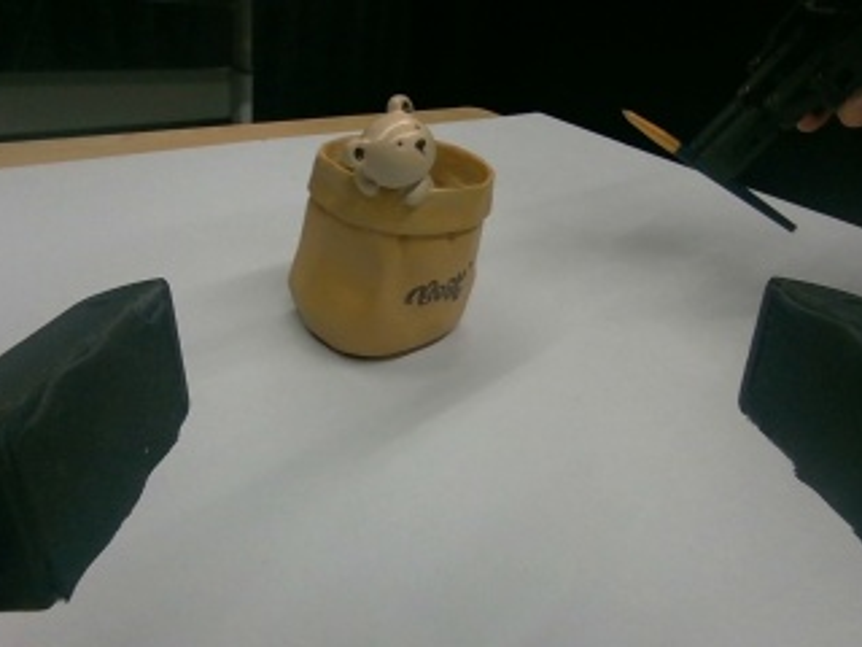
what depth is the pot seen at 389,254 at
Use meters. Approx. 0.230 meters.
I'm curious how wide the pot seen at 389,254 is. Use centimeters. Approx. 7.6 centimeters.
